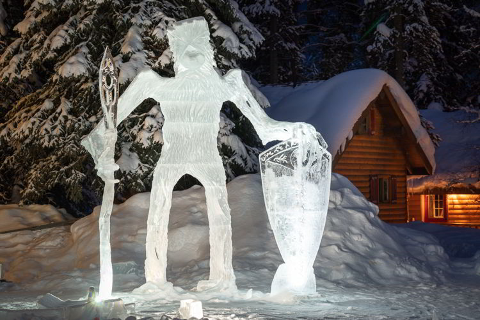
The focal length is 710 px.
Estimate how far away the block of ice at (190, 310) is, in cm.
597.3
